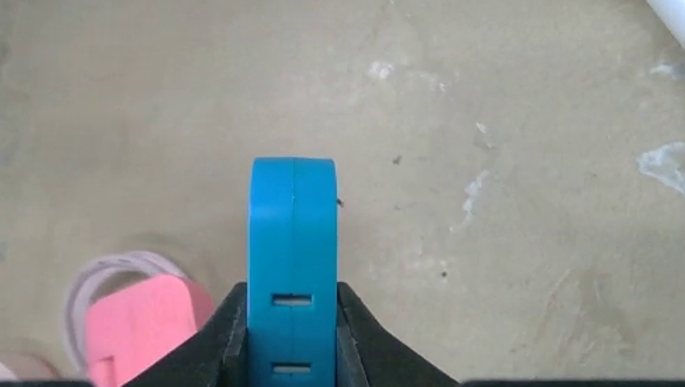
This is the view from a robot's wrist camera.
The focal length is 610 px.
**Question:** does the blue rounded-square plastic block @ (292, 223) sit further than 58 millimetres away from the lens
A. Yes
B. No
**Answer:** A

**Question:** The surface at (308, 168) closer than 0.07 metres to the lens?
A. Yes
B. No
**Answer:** B

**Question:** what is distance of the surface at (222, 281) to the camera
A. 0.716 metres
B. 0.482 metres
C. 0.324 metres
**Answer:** C

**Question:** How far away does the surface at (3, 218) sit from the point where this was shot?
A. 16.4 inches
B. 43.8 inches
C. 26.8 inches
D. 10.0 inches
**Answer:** A

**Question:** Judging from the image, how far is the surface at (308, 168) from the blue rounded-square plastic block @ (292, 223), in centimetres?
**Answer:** 1.4 centimetres.

